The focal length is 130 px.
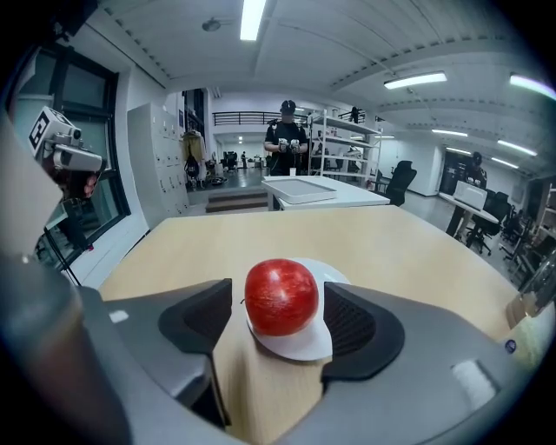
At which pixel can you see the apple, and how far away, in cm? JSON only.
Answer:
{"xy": [280, 296], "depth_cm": 9.4}

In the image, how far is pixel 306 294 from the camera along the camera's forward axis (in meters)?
0.10

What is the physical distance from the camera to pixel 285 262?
0.414 ft

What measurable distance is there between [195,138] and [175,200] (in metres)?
1.81

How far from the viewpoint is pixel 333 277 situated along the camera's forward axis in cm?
18.5

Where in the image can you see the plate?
[304, 347]

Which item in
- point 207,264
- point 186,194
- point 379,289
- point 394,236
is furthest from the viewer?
point 186,194

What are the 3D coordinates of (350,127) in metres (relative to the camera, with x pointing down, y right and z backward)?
(-2.231, 1.799, -2.656)

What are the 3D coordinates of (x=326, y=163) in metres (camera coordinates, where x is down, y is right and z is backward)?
(-1.455, 1.313, -3.339)

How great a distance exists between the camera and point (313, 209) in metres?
0.50

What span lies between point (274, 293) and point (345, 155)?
3.85 meters

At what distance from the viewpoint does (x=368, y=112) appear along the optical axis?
2.87 m

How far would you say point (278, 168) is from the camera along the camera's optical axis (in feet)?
5.20

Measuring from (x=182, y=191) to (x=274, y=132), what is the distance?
1910mm

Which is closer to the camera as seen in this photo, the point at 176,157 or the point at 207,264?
the point at 207,264

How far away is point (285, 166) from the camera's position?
1.57 metres

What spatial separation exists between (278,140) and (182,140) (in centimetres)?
261.9

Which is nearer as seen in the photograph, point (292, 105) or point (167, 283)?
point (167, 283)

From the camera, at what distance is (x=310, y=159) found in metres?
3.05
